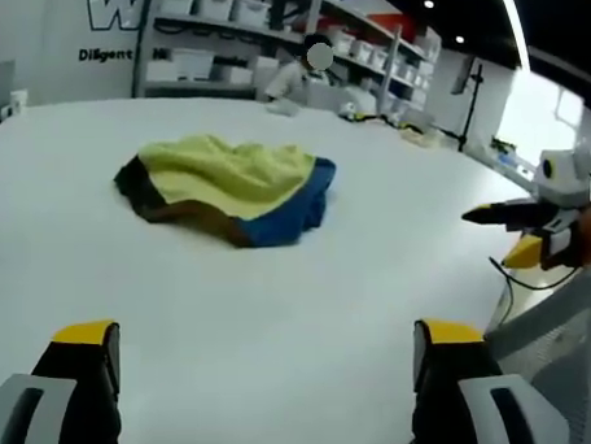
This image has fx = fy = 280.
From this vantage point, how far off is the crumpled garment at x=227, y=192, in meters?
Measured from the camera, the crumpled garment at x=227, y=192 is 0.368 m away.

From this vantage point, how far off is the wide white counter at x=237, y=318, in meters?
Measured from the camera, the wide white counter at x=237, y=318 is 0.220 m away.

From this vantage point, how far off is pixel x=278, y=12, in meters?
Measured from the camera, pixel x=278, y=12 is 2.534 m away.

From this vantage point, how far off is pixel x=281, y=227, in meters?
Measured from the camera, pixel x=281, y=227 is 0.333 m away.

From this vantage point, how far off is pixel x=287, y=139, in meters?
Measured from the camera, pixel x=287, y=139 is 0.729 m away.

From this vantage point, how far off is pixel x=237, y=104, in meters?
Measured from the camera, pixel x=237, y=104 is 1.074 m away.

